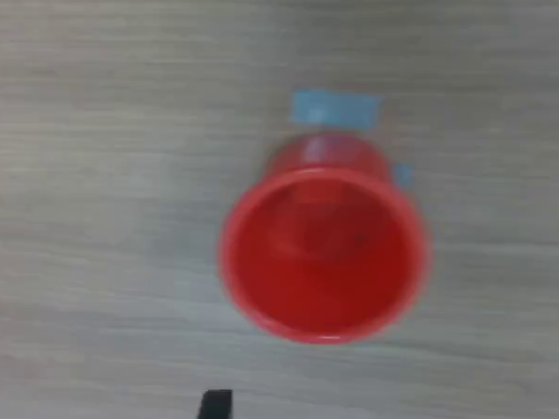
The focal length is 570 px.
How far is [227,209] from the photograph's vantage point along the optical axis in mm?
335

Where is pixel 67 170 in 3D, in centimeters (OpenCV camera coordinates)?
(-12.3, -2.3, 33.3)

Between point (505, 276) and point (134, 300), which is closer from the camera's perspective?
point (505, 276)

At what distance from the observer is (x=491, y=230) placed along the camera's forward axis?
0.326m

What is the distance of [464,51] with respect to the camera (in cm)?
28.3

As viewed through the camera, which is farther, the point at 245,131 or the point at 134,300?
the point at 134,300

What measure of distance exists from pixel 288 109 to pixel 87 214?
13.9 cm

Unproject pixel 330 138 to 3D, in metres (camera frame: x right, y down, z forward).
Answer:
(0.027, -0.037, 0.300)

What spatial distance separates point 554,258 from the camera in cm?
33.0

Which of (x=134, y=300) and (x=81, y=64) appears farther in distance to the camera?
(x=134, y=300)

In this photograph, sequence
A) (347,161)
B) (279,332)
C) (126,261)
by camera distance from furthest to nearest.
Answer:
(126,261) > (279,332) > (347,161)

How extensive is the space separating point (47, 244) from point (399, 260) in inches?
8.55

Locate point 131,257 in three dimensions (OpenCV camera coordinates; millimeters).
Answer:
(-92, 30, 357)

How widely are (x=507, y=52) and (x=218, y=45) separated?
14.3 centimetres

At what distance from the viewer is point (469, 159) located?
0.308 m

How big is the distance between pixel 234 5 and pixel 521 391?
29.7 cm

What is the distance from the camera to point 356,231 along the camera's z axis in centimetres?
32.5

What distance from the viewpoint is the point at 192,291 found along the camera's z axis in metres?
0.365

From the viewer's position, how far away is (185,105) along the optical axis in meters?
0.309

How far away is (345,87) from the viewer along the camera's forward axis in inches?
11.67

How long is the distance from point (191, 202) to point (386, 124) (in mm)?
120

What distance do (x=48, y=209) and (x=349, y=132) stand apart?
0.185m

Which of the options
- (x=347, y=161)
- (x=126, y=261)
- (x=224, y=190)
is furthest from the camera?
(x=126, y=261)
